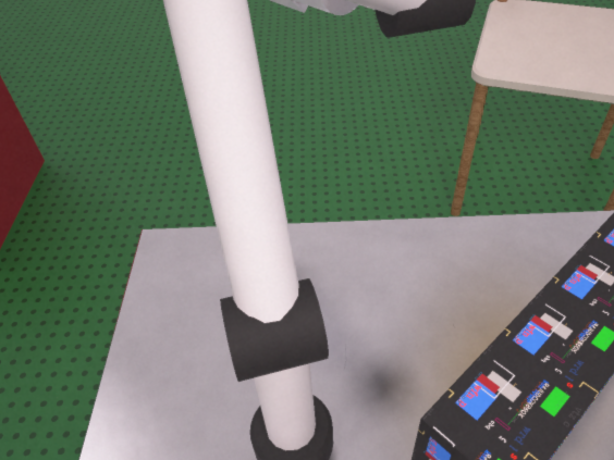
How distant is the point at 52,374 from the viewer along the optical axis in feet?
4.227

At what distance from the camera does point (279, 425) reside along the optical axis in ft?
1.343

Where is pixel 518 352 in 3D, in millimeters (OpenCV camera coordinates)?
(126, 73, 320)

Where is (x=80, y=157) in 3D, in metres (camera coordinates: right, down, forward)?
(-0.764, -0.245, 1.855)

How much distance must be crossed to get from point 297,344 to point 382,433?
0.680 feet

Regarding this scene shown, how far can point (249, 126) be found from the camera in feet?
0.937

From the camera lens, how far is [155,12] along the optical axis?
8.488ft

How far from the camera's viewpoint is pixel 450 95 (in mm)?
1999

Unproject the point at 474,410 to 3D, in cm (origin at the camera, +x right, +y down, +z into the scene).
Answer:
(9.2, 10.0, 29.8)

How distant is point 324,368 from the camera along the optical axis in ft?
1.742

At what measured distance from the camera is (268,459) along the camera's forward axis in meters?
0.440

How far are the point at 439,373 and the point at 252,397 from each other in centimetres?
18.0

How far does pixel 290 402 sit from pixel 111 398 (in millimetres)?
226

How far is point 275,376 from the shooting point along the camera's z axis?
35.4cm

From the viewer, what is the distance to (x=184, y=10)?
26.3 centimetres
